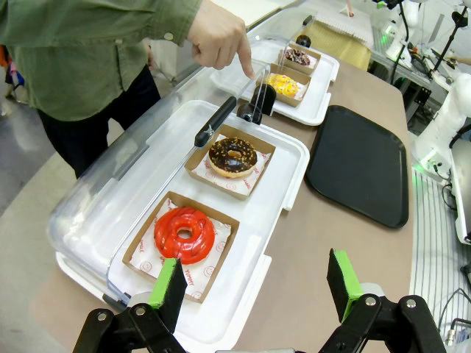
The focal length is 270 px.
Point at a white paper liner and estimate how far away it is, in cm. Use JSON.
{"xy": [148, 260], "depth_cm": 38.3}
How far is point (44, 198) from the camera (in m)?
1.249
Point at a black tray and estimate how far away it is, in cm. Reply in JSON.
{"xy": [357, 168], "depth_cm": 58.8}
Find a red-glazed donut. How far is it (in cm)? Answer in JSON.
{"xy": [192, 249], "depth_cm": 38.5}
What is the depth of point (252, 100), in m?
0.568
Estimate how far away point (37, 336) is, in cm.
82.5
